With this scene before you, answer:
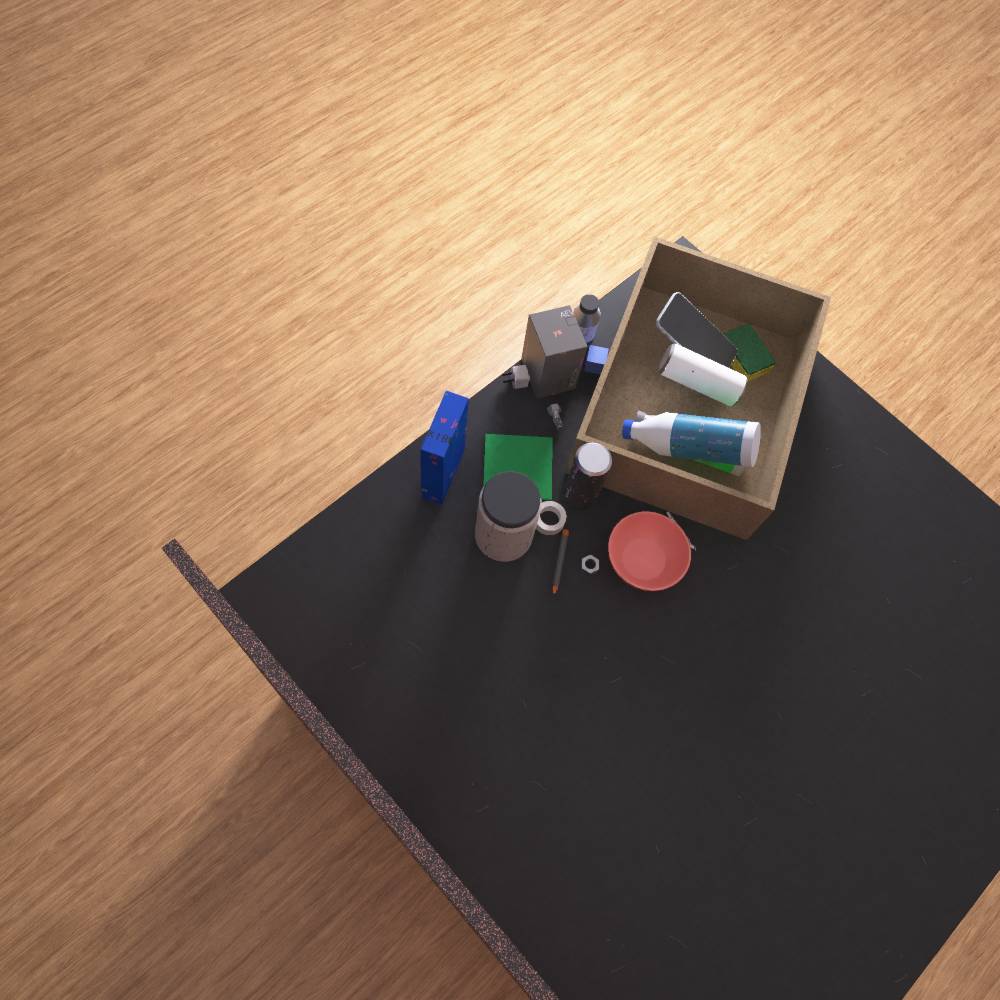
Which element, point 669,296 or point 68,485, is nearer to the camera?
point 669,296

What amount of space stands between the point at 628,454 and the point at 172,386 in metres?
1.45

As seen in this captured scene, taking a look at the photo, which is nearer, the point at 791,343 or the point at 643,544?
the point at 643,544

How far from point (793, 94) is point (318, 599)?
2445mm

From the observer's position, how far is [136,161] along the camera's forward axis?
2.56 meters

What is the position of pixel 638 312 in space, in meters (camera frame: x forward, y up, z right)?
(1.532, 0.322, 0.238)

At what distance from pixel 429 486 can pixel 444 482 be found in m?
0.03

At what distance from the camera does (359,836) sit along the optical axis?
6.208ft

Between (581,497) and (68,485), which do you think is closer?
(581,497)

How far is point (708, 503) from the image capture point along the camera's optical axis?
132.2 cm

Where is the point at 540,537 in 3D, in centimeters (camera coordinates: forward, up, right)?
(135.8, -5.7, 6.2)

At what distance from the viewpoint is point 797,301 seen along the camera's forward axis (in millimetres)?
1450

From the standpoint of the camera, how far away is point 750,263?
8.444ft

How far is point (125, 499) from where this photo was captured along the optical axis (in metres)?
2.15

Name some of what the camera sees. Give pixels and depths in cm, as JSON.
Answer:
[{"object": "bowl", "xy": [649, 551], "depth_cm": 135.7}]

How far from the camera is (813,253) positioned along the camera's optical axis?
2.60 meters

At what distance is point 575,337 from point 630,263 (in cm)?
128.9

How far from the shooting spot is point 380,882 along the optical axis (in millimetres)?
1860
